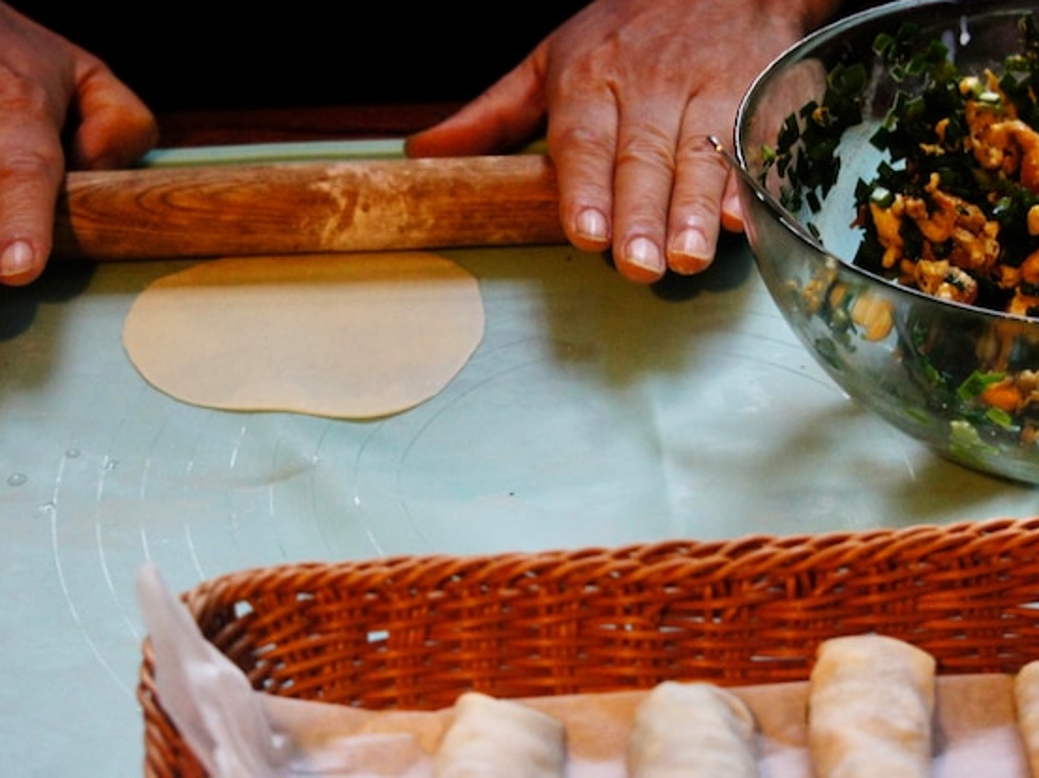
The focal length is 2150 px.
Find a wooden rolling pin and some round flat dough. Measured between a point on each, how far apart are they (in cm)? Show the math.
Wooden rolling pin: pixel (306, 207), depth ≈ 70.8 cm
Round flat dough: pixel (306, 330), depth ≈ 69.2 cm
Difference in the image plane ≈ 4.1 cm
Depth difference = 70.8 − 69.2 = 1.6 cm
Distance = √(difference in the image plane² + depth difference²) = √(4.1² + 1.6²) = 4.4 cm
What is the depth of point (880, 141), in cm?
64.5
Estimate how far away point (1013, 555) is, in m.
0.54
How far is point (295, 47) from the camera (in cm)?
88.6
